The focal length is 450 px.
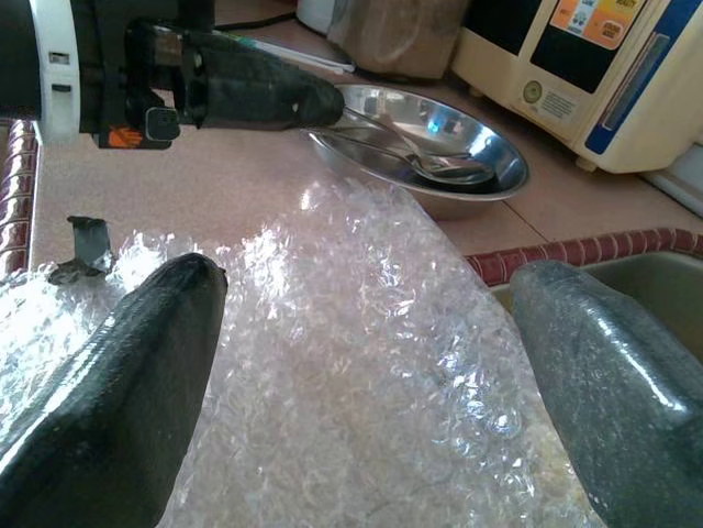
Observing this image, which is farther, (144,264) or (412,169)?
(412,169)

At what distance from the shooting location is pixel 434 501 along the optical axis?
0.358 ft

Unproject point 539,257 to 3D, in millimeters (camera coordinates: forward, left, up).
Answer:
(282, -124, -1)

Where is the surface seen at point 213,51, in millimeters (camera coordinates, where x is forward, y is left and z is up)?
(161, 49, 75)

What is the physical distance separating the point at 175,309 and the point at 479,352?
9.7 cm

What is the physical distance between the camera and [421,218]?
178 mm

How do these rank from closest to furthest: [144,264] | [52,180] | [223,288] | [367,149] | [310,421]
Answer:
[223,288] < [310,421] < [144,264] < [52,180] < [367,149]

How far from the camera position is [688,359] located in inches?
2.37

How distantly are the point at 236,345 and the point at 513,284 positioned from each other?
0.09m

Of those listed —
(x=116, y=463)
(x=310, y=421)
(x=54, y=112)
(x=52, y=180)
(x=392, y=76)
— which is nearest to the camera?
(x=116, y=463)

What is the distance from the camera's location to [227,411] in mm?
124

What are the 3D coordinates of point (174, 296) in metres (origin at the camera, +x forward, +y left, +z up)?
(0.075, 0.030, -0.007)

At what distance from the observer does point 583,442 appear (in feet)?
0.23

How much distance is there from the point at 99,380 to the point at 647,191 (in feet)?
1.53

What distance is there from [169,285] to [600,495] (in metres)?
0.08

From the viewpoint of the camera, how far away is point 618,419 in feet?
0.21

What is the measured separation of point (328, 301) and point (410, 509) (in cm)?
6.9

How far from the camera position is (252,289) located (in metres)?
0.16

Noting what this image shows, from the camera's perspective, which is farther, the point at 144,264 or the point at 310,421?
the point at 144,264

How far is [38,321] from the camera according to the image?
14.6 centimetres

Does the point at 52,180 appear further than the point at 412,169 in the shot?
No

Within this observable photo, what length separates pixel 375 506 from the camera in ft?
0.36

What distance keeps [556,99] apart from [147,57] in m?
0.34
